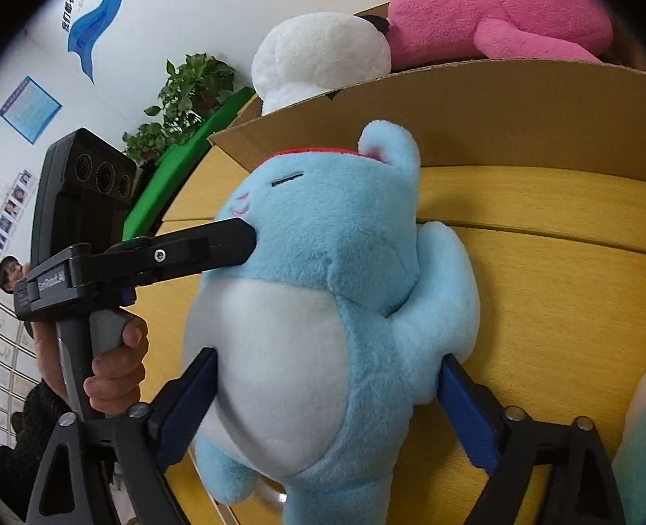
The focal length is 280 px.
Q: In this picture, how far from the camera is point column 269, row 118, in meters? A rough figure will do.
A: roughly 0.23 meters
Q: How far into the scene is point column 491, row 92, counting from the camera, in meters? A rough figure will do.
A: roughly 0.12 meters
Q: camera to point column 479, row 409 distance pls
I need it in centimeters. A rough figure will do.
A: roughly 7 centimeters
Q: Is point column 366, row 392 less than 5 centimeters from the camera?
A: no
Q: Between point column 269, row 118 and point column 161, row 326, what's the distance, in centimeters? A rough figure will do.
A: roughly 28 centimeters
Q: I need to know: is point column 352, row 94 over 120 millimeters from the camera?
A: yes
